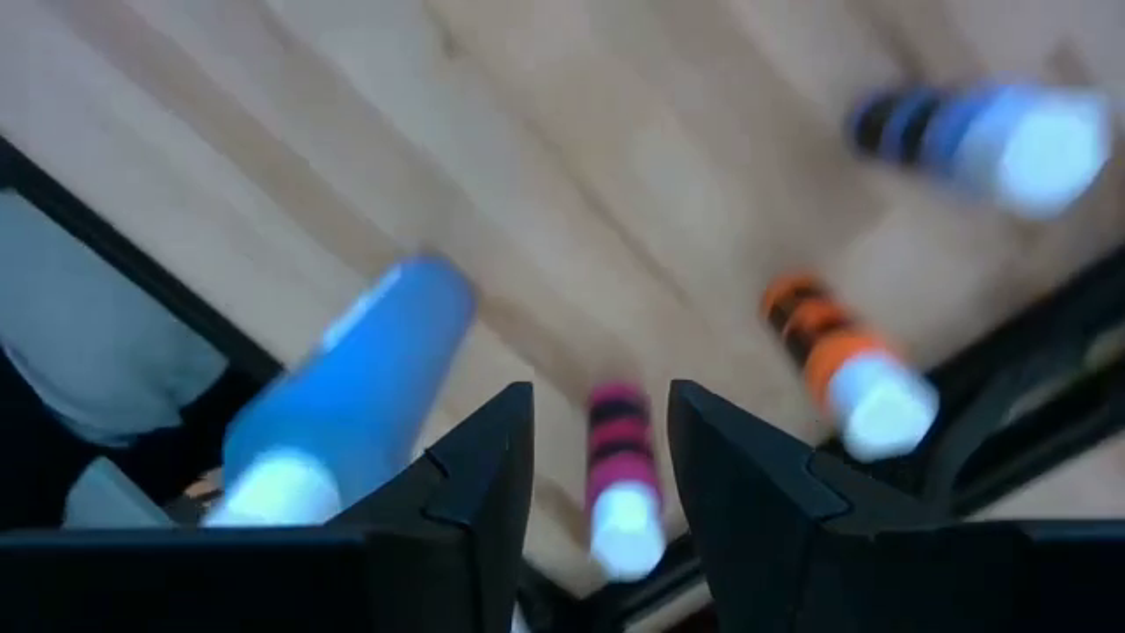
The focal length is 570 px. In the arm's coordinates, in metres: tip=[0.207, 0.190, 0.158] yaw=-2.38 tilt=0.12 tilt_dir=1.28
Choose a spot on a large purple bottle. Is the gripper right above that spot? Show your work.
Large purple bottle: at (345, 387)
Where the gripper would land: (621, 202)
Error right in the picture ≈ -0.081 m
Error up in the picture ≈ -0.030 m
Picture right, in the arm's axes = (cos(yaw), sin(yaw)) = (cos(-2.38), sin(-2.38)) = (-0.724, -0.690)
Picture up, in the arm's axes = (-sin(yaw), cos(yaw)) = (0.690, -0.724)
Move = error right × picture right + error up × picture up = -0.081 × (-0.724, -0.690) + (-0.030) × (0.690, -0.724) = (0.038, 0.078) m
Target = tip + move = (0.207, 0.190) + (0.038, 0.078) = (0.245, 0.268) m
Distance to move = √(0.038² + 0.078²) = 0.087 m
Lined up (within 0.02 m)? 0.087 ≥ 0.02, so no
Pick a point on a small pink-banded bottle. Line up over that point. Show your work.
Small pink-banded bottle: at (616, 466)
Where the gripper would land: (621, 202)
Error right in the picture ≈ 0.002 m
Error up in the picture ≈ -0.095 m
Picture right, in the arm's axes = (cos(yaw), sin(yaw)) = (cos(-2.38), sin(-2.38)) = (-0.724, -0.690)
Picture up, in the arm's axes = (-sin(yaw), cos(yaw)) = (0.690, -0.724)
Move = error right × picture right + error up × picture up = 0.002 × (-0.724, -0.690) + (-0.095) × (0.690, -0.724) = (-0.067, 0.067) m
Target = tip + move = (0.207, 0.190) + (-0.067, 0.067) = (0.140, 0.257) m
Distance to move = √((-0.067)² + 0.067²) = 0.095 m
Lined up before moving (within 0.02 m)? 0.095 ≥ 0.02, so no
